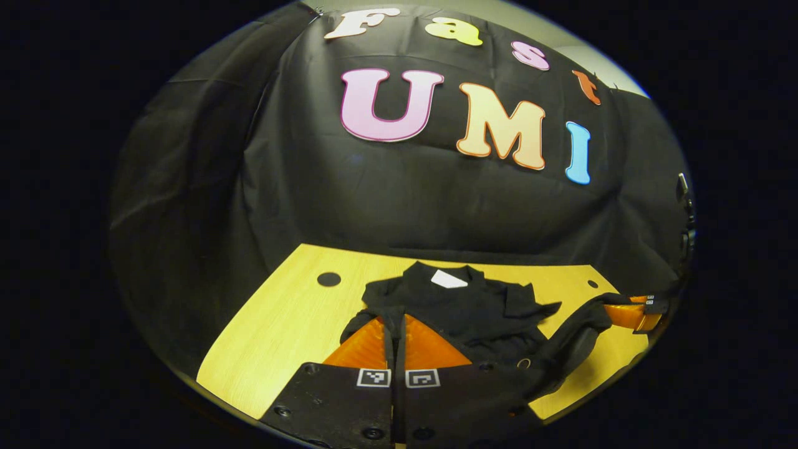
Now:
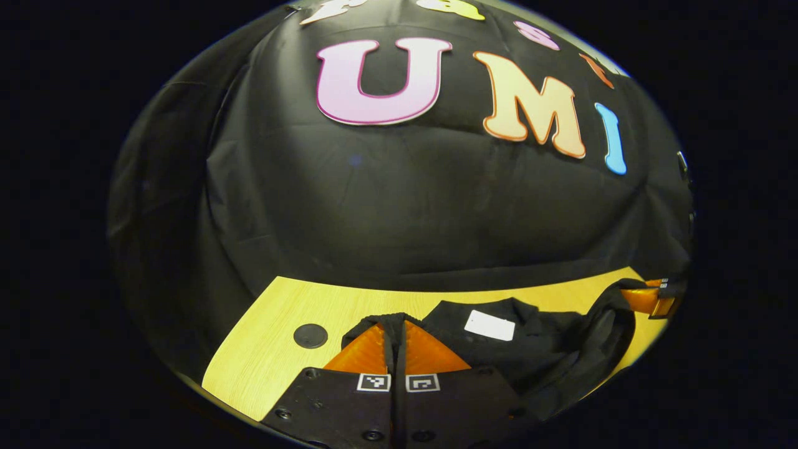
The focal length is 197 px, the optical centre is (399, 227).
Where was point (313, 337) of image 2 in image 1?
[328, 281]
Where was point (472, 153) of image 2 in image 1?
[448, 164]
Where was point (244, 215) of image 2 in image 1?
[274, 198]
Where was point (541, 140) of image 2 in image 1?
[502, 155]
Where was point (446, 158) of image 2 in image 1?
[428, 168]
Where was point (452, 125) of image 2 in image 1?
[435, 144]
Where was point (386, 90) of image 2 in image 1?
[391, 115]
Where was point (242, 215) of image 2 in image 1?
[271, 198]
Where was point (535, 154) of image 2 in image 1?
[496, 166]
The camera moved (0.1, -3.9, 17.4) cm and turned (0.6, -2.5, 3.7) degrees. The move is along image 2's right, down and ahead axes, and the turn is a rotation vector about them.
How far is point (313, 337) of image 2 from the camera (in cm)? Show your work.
Match in image 1: (328, 281)
Lens distortion: too large to triangulate
Depth by eye ≈ 23.9 cm
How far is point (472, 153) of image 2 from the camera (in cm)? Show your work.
Match in image 1: (448, 164)
Lens distortion: too large to triangulate
Depth by eye ≈ 34.1 cm
